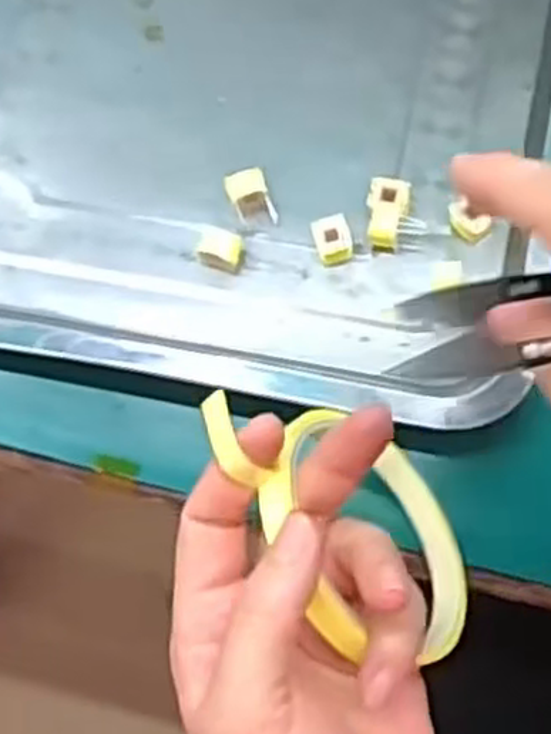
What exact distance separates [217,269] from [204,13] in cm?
12.5

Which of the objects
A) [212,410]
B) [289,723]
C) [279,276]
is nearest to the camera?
[289,723]

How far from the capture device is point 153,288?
420mm

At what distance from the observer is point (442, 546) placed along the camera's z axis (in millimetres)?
358

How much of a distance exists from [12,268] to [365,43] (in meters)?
0.182

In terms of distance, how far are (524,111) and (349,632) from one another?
0.784ft

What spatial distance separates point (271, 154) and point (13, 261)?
11.8cm

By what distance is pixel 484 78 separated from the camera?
42.8 cm

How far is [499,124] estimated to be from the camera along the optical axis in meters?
0.421

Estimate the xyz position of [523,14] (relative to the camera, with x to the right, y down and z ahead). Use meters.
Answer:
(0.109, -0.155, 0.431)

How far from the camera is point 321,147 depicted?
431 millimetres

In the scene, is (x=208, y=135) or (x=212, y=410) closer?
(x=212, y=410)

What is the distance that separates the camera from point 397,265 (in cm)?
41.0

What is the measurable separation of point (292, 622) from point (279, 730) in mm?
28

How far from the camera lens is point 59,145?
44.5 centimetres

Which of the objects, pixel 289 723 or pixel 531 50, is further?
pixel 531 50

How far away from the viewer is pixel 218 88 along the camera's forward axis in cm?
44.5

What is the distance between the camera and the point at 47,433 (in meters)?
0.412

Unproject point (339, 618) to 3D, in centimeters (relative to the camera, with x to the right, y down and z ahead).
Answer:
(1.9, 7.5, 29.9)

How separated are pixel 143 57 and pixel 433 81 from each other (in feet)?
0.426

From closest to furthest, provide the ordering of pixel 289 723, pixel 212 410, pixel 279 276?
pixel 289 723 → pixel 212 410 → pixel 279 276

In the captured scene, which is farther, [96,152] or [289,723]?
[96,152]

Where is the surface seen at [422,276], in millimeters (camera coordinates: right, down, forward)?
(60, -37, 407)
